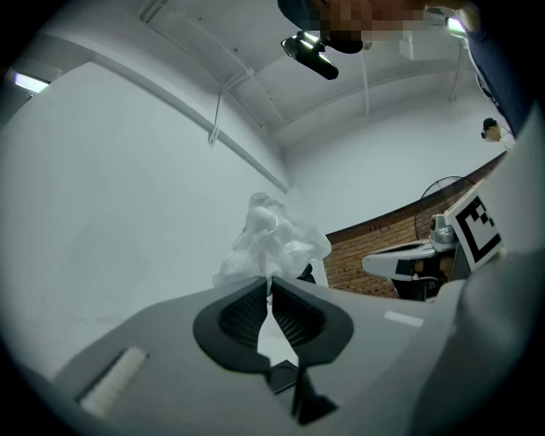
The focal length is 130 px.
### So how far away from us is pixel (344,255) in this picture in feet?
5.1

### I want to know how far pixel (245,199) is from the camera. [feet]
3.1

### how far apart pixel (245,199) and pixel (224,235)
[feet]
1.2

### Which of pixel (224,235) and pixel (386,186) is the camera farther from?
pixel (386,186)

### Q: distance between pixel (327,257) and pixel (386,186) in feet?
4.1

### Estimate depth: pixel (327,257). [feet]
5.5

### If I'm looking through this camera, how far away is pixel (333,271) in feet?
5.2

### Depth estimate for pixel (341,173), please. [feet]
5.4

